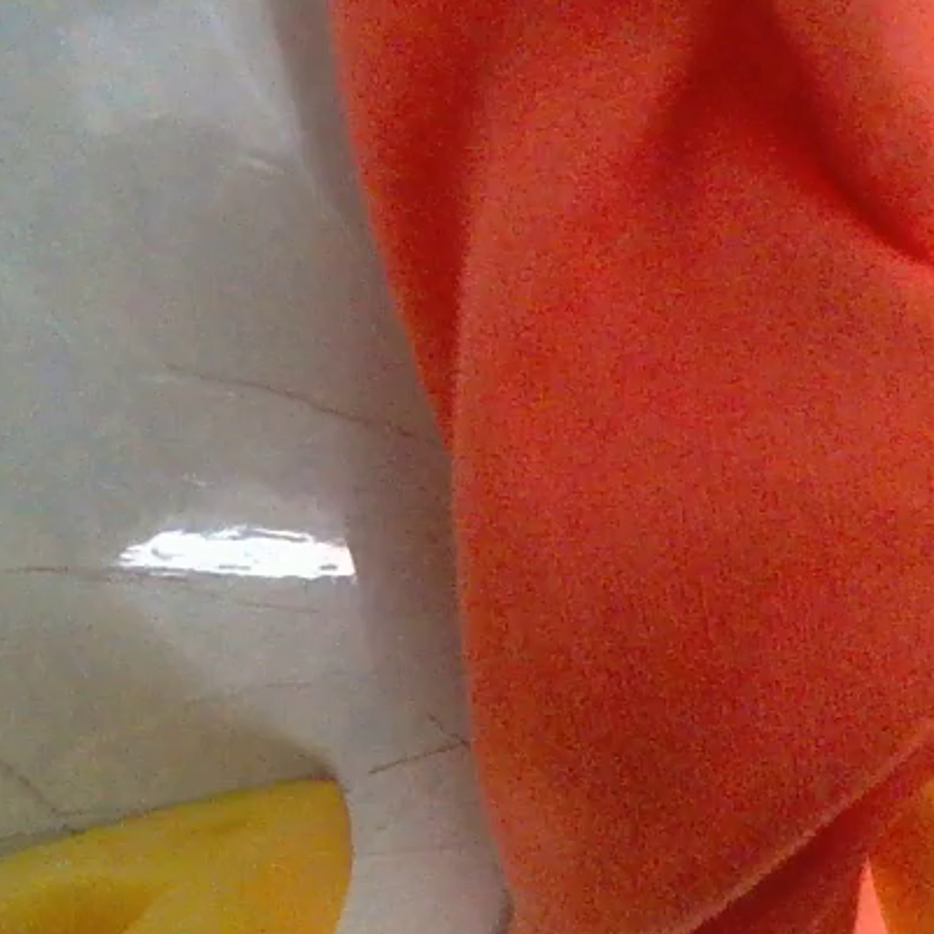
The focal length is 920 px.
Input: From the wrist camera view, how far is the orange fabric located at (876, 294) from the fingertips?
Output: 0.057 metres.
